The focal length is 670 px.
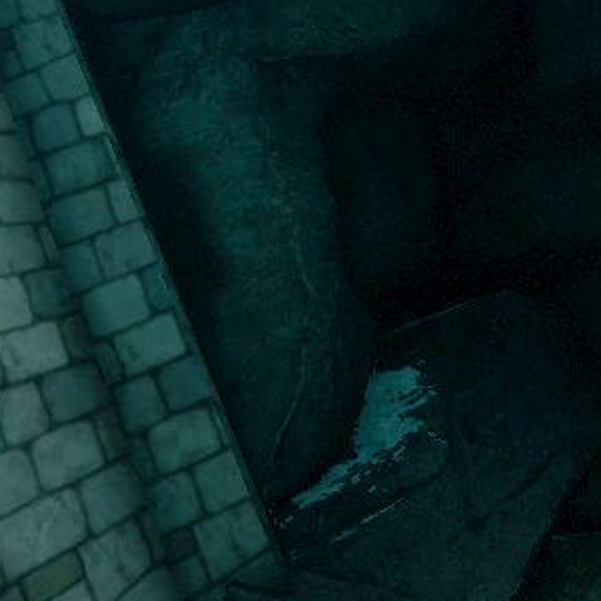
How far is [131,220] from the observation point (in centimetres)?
469

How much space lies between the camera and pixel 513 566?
340 inches

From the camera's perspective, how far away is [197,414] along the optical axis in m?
4.59

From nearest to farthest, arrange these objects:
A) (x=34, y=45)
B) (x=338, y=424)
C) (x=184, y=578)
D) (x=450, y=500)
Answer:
(x=184, y=578), (x=34, y=45), (x=338, y=424), (x=450, y=500)

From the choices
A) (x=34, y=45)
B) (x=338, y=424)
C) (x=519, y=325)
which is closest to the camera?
(x=34, y=45)

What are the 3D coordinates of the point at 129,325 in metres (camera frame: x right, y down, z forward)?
(-1.12, 0.13, 4.62)

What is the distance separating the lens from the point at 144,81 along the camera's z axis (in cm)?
569

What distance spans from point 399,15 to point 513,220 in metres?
4.35

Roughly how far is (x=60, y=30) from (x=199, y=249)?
6.64 ft

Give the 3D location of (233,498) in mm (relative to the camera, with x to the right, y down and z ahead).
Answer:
(-413, 1223, 4545)

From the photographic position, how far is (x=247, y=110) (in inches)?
230

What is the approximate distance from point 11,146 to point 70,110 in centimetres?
46

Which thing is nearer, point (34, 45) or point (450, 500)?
point (34, 45)

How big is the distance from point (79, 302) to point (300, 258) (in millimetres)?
1923

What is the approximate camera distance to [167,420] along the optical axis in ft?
15.0

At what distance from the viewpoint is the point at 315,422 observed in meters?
6.38

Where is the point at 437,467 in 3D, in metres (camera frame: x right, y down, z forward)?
(1.63, 1.90, 8.16)

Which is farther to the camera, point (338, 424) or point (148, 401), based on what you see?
point (338, 424)

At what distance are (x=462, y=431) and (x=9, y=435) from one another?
5747mm

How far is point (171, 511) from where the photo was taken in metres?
4.52

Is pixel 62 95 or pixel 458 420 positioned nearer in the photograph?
pixel 62 95

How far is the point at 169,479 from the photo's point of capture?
14.9 feet

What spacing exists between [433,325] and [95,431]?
614cm
